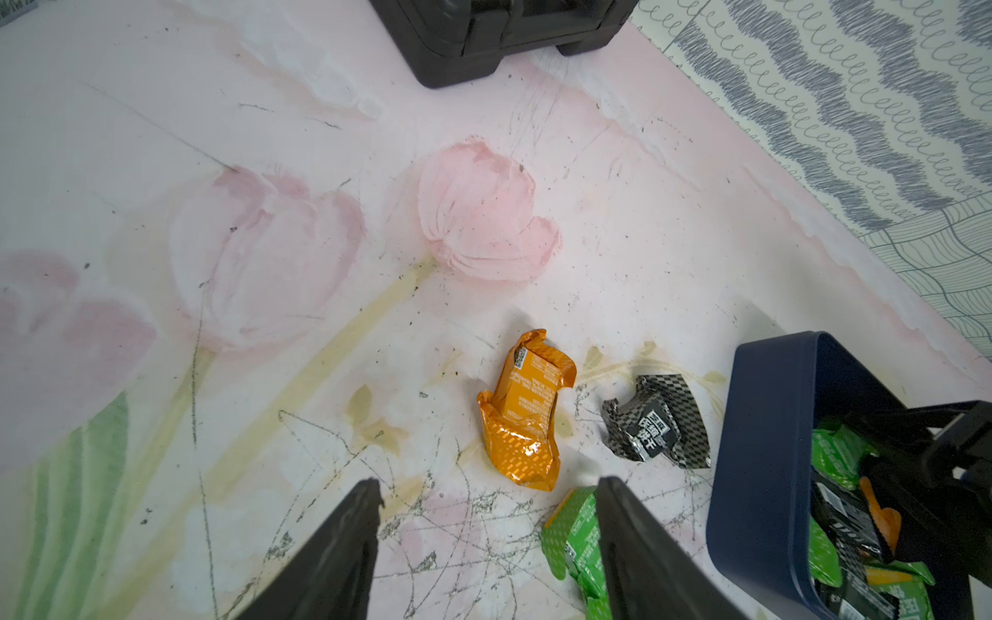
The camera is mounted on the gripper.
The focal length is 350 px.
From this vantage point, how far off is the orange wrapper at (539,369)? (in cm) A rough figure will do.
That's 21cm.
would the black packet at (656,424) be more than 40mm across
Yes
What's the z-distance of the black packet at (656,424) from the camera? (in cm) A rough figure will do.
About 23cm from the camera.
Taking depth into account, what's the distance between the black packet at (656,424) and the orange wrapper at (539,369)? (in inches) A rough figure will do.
My estimate is 4in.
